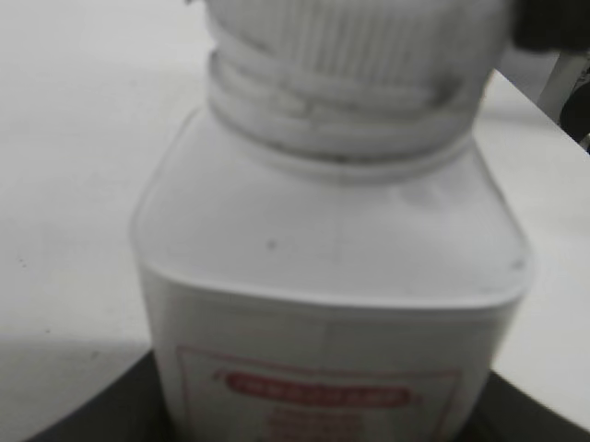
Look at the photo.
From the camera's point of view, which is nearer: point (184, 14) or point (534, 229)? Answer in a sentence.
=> It's point (534, 229).
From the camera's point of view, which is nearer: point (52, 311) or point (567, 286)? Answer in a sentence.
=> It's point (52, 311).
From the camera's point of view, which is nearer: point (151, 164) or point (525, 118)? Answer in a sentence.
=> It's point (151, 164).
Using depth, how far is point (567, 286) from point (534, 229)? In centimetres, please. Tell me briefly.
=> approx 3.9 cm
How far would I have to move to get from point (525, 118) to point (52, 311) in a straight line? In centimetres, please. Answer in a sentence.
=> It's about 33.3 cm.
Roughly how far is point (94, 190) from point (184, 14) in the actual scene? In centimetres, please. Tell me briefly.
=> approx 26.4 cm
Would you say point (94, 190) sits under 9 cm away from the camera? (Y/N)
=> N
